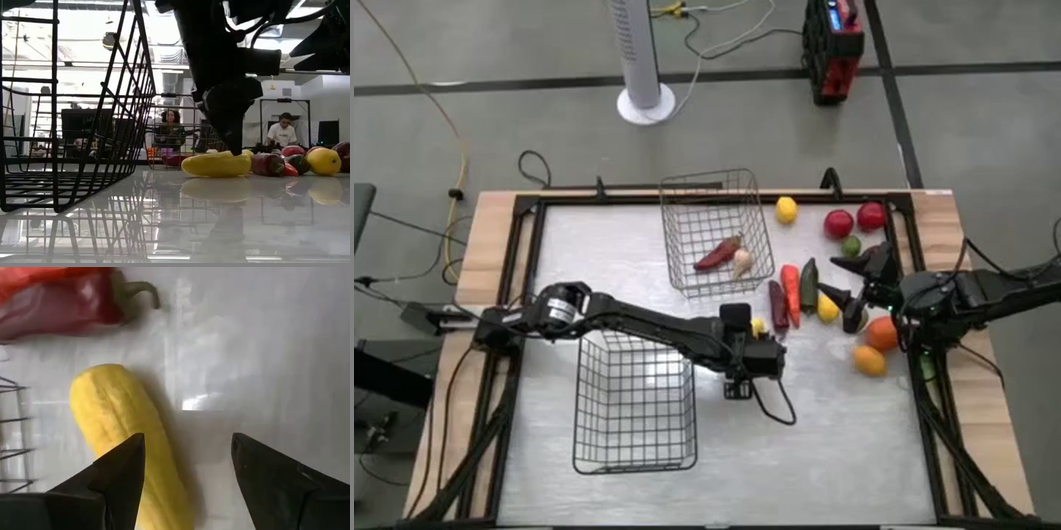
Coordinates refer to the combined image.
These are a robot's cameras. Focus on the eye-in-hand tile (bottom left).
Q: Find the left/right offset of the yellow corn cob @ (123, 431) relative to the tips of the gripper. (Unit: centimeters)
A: 3 cm to the left
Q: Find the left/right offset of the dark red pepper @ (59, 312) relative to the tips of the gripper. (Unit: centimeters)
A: 7 cm to the left
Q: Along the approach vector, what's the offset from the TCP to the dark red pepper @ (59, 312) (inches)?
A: 2 in
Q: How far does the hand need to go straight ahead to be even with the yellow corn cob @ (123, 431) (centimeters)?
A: 2 cm
